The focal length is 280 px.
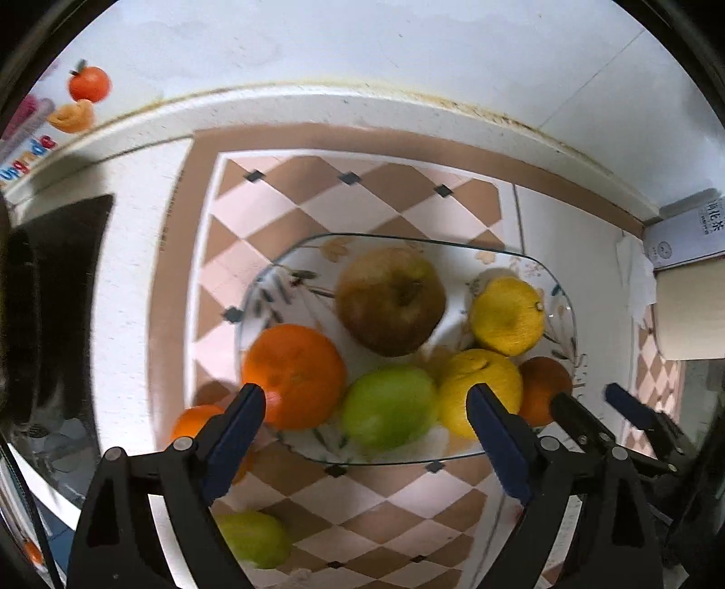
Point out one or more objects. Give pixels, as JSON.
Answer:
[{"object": "green fruit", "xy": [254, 539]}, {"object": "fruit-filled glass plate", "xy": [290, 267]}, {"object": "wall", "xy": [362, 41]}]

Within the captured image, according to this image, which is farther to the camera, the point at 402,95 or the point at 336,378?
the point at 402,95

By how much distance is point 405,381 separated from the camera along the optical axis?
5.74 inches

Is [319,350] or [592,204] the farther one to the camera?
[592,204]

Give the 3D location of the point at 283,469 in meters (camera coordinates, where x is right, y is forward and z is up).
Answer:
(-0.064, 0.188, -0.129)

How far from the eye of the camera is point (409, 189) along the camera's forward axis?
0.222m

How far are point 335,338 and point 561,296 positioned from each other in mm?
197

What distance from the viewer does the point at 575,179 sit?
0.245 meters

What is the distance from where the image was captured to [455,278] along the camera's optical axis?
8.10 inches

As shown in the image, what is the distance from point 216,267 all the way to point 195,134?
152mm

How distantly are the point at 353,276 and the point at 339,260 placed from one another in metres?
0.046

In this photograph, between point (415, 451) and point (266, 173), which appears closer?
point (415, 451)

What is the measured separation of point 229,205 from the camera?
20.3cm

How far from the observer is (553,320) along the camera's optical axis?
0.209m

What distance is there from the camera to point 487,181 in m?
0.234

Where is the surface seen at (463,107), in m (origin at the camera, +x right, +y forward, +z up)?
(0.089, 0.191, 0.180)

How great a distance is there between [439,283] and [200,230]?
0.628ft

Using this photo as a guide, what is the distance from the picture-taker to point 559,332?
0.207 m
